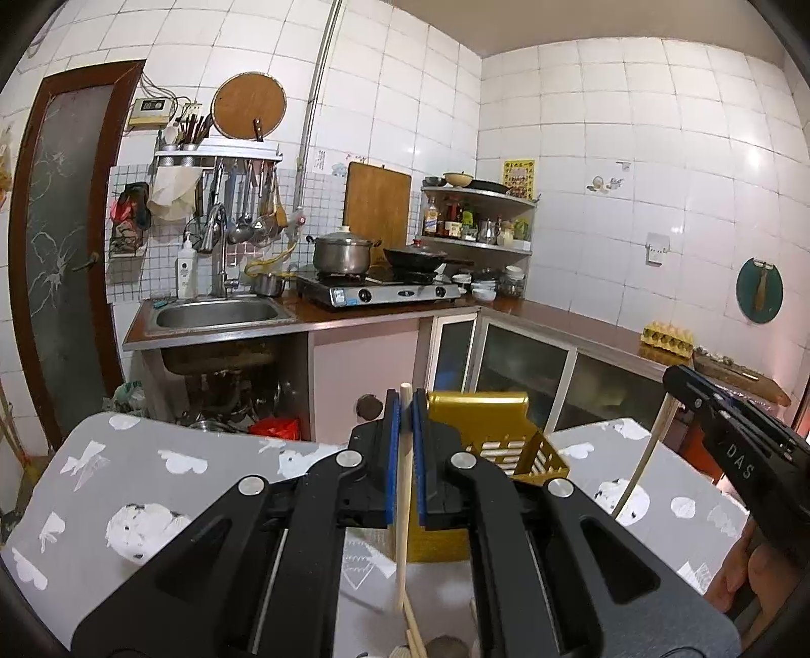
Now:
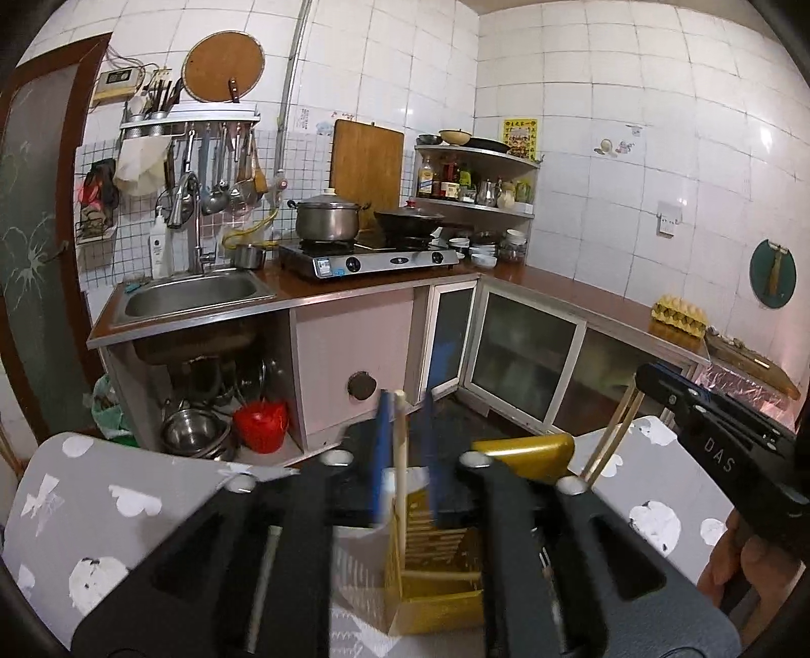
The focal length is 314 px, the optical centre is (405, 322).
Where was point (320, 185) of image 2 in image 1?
[335, 223]
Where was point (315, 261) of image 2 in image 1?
[331, 291]
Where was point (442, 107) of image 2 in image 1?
[447, 149]
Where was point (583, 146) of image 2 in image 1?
[577, 184]
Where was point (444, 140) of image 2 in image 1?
[448, 182]
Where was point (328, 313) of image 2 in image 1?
[342, 338]
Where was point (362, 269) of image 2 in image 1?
[373, 299]
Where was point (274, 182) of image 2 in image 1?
[293, 218]
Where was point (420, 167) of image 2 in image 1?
[426, 208]
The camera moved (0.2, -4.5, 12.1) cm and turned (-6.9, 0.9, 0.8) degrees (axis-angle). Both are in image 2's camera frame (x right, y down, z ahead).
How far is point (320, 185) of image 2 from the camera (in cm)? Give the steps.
Same point in image 1: (335, 223)
Lens distortion: too large to triangulate
Depth by eye ≈ 136.4 cm
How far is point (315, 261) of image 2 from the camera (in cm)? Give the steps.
Same point in image 1: (331, 291)
Lens distortion: small
Without the rotation = (331, 291) rotated by (6.9, -0.9, -0.8) degrees = (324, 253)
Parallax in x = 324 - 315 = 9 px, too small to triangulate
Depth by eye ≈ 95.8 cm
